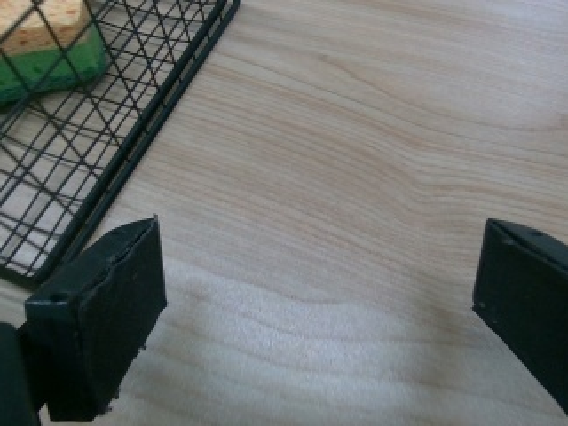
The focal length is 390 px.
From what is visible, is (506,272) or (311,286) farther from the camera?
(311,286)

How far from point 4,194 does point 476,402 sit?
0.506 feet

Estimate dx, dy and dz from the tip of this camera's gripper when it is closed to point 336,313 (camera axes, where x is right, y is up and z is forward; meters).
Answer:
(0.005, -0.022, -0.002)

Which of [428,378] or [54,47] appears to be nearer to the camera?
[428,378]

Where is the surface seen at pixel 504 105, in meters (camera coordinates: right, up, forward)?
(0.084, 0.041, 0.145)

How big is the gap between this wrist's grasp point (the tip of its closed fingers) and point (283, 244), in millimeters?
13

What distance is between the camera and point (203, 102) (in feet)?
0.478

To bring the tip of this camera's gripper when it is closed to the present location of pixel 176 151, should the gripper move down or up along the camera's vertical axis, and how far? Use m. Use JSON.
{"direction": "up", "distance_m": 0.028}

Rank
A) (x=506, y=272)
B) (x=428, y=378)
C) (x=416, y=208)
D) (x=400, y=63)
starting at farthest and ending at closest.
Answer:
1. (x=400, y=63)
2. (x=416, y=208)
3. (x=428, y=378)
4. (x=506, y=272)

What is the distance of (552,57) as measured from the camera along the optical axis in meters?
0.157

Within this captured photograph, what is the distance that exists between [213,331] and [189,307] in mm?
10

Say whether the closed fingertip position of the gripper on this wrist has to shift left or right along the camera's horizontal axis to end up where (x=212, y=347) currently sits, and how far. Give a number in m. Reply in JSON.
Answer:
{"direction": "left", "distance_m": 0.029}

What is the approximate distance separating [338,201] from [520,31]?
4.69 inches

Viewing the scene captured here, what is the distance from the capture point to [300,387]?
0.333ft

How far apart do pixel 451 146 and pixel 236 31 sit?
0.327 feet

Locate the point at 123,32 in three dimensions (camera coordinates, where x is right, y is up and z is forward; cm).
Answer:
(-6.7, 7.5, 16.1)

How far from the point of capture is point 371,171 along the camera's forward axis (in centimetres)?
13.2

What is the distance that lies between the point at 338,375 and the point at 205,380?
0.035 m

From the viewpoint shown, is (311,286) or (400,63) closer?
(311,286)

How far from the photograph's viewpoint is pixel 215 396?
10.1 centimetres

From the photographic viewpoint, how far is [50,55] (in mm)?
129

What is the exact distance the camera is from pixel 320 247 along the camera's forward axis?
4.70 inches

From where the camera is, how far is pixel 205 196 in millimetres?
128

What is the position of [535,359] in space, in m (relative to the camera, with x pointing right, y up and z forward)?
(0.049, -0.028, 0.074)

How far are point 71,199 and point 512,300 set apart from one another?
0.419ft

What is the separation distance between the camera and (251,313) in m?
0.110

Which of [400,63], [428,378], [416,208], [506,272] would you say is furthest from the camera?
[400,63]
